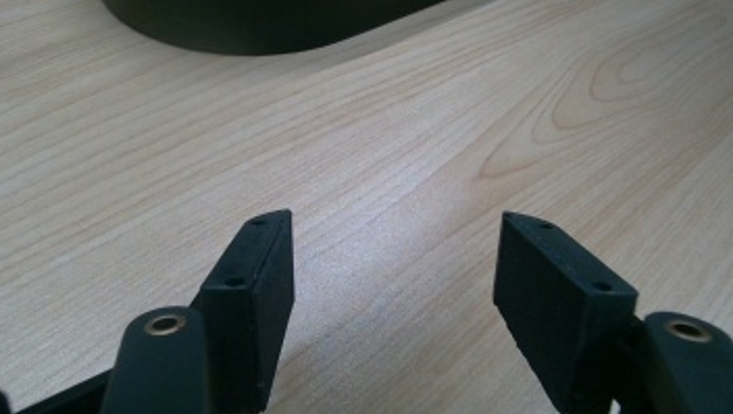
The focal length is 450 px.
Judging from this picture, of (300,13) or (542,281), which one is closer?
(542,281)

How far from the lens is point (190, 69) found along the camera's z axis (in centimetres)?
18.2

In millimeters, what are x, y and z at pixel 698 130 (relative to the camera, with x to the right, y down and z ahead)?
(137, -32, 190)

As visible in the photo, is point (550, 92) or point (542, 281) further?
point (550, 92)

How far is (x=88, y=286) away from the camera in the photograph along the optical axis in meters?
0.121

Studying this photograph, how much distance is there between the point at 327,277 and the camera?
13.1cm

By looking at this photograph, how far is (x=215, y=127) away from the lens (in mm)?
164

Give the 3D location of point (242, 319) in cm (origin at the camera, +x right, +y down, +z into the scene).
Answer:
(-2.0, 1.8, 7.0)

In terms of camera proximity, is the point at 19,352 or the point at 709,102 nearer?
the point at 19,352

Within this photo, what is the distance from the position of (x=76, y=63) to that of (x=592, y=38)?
0.769ft

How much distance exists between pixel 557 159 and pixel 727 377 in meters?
0.124

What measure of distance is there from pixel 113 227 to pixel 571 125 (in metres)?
0.171

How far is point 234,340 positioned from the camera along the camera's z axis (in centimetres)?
7.1

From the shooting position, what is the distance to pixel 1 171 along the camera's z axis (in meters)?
0.142

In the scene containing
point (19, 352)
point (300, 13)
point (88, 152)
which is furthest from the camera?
point (300, 13)

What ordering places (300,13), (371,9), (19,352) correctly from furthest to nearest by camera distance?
(371,9) > (300,13) > (19,352)

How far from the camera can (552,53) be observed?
21.5cm

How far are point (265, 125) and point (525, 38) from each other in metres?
0.136

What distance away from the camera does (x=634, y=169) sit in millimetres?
172

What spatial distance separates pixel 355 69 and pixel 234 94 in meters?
0.052

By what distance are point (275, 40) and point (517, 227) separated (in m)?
0.141

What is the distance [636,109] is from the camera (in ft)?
0.640

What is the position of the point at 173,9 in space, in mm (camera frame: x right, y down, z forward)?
(-76, -78, 178)
